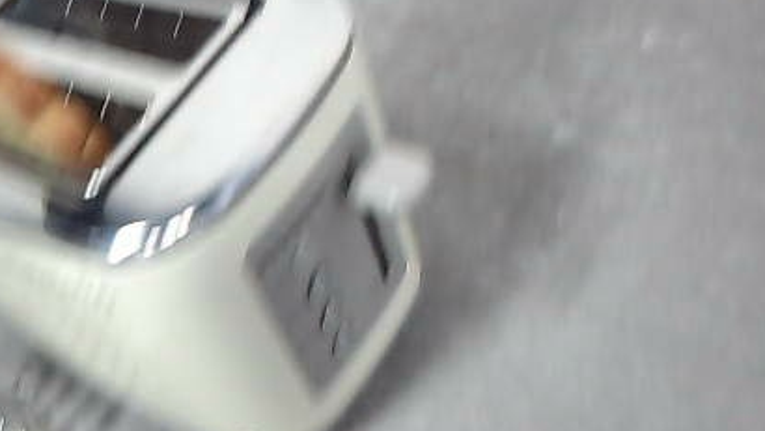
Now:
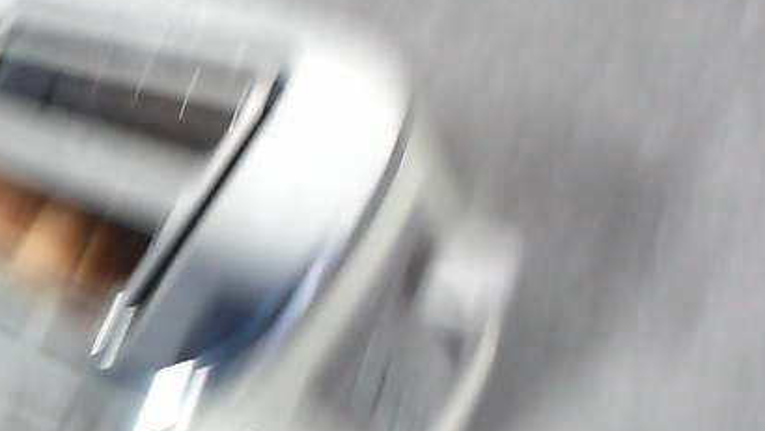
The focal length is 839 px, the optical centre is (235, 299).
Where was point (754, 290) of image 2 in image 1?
[632, 248]
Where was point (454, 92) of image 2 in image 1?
[403, 85]
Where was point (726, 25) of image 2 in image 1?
[631, 43]
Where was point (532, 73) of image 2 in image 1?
[469, 73]
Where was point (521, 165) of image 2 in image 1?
[453, 145]
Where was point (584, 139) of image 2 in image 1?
[507, 126]
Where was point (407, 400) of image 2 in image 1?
[336, 290]
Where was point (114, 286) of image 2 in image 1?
[104, 154]
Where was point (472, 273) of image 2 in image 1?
[394, 174]
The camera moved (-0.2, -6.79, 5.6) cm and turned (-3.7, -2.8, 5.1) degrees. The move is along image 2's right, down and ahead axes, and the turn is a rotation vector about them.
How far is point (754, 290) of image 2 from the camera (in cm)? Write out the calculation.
In image 1: (632, 248)
Lens distortion: small
With the camera's turn undone = (632, 248) rotated by (3.7, 2.8, -5.1) degrees = (678, 153)
Shift in y = 153 - 290 = -137 px
Pixels from centre = 153 - 299 = -146 px
Depth = (focal length * move down - pixels from centre * move ahead) / shift = (839 * (-6.79) - (-146) * 5.6) / (-137) = (-5696.81 - (-817.6)) / (-137) = -4879.21 / (-137) = 35.6 cm
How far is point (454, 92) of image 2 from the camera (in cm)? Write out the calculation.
In image 1: (403, 85)
Lens distortion: small
With the camera's turn undone = (403, 85) rotated by (3.7, 2.8, -5.1) degrees = (427, 7)
Shift in y = 7 - 92 = -85 px
Pixels from centre = 7 - 299 = -292 px
Depth = (focal length * move down - pixels from centre * move ahead) / shift = (839 * (-6.79) - (-292) * 5.6) / (-85) = (-5696.81 - (-1635.2)) / (-85) = -4061.61 / (-85) = 47.8 cm
